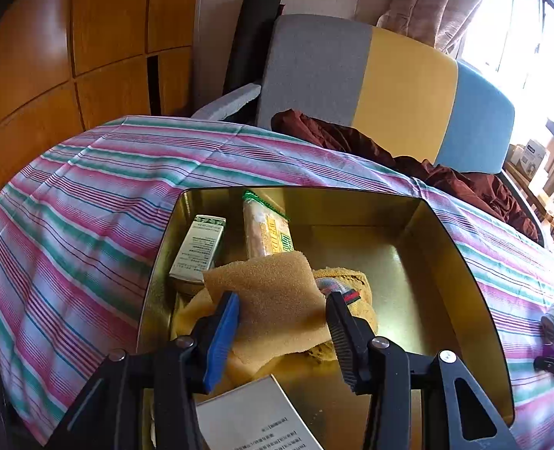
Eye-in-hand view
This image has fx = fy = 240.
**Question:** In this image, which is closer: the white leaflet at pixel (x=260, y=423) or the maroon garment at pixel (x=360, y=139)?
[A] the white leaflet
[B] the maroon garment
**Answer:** [A] the white leaflet

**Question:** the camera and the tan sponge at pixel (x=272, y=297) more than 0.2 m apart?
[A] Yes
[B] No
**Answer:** [B] No

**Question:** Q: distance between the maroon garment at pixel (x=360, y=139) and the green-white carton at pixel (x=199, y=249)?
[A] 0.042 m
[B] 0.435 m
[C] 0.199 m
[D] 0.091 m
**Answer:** [B] 0.435 m

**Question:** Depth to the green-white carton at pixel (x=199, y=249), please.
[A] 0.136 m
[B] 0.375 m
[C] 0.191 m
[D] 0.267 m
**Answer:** [C] 0.191 m

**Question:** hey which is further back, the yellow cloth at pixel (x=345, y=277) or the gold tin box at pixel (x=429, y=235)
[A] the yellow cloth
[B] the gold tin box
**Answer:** [B] the gold tin box

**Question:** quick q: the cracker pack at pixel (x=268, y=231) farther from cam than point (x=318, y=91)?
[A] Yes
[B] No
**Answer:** [B] No

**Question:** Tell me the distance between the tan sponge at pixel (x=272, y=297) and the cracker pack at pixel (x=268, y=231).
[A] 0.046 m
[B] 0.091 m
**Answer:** [B] 0.091 m

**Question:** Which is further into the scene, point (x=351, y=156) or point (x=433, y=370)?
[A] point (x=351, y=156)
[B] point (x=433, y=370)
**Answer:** [A] point (x=351, y=156)

